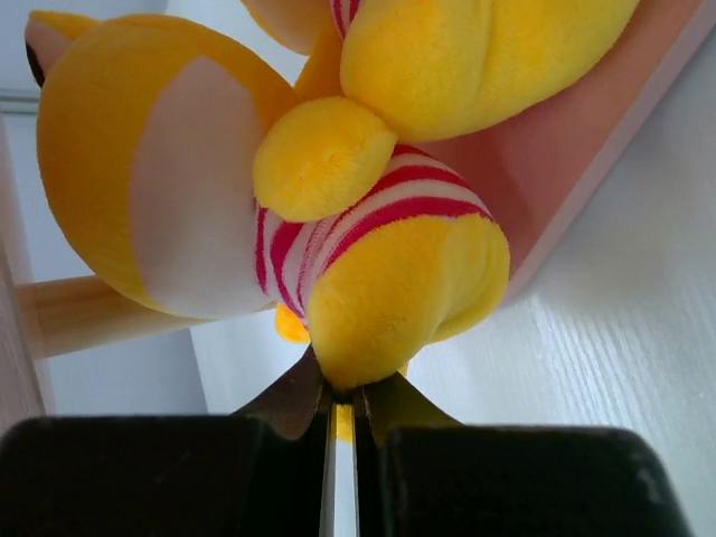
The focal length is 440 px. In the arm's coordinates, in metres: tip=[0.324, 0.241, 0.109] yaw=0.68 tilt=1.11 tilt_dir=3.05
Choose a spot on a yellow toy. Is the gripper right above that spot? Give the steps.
Yellow toy: pixel (369, 224)
Spot straight below the gripper: (511, 295)
Offset right in the picture ≈ 0.041 m (measured parallel to the ground, though from here the point appears left of the landing spot)
Offset up in the picture ≈ 0.041 m
Picture right, in the arm's axes = (cos(yaw), sin(yaw)) = (cos(0.68), sin(0.68)) = (0.778, 0.629)
Picture up, in the arm's axes = (-sin(yaw), cos(yaw)) = (-0.629, 0.778)
Move = offset right × picture right + offset up × picture up = 0.041 × (0.778, 0.629) + 0.041 × (-0.629, 0.778) = (0.006, 0.058) m
Target = tip + move = (0.324, 0.241) + (0.006, 0.058) = (0.330, 0.299) m
Length of the move = √(0.006² + 0.058²) = 0.058 m
Lined up (within 0.02 m)? 0.058 ≥ 0.02, so no
